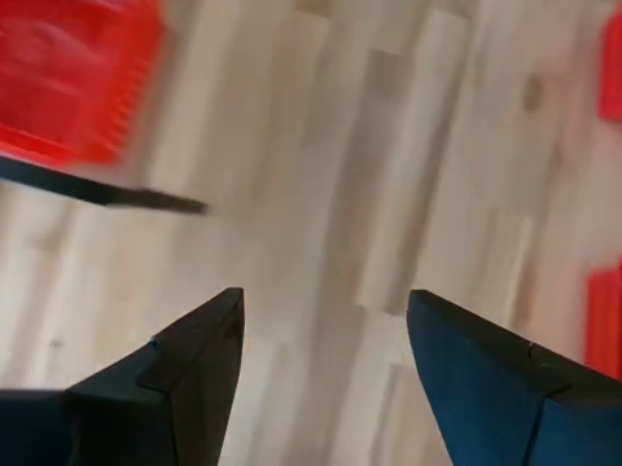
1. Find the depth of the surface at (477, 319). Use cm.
8.9
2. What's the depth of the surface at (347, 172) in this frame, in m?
0.382
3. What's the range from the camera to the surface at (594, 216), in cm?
38.0
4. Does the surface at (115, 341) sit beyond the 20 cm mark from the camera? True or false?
True
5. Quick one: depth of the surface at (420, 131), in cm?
38.5
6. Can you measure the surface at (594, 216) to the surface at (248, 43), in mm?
351
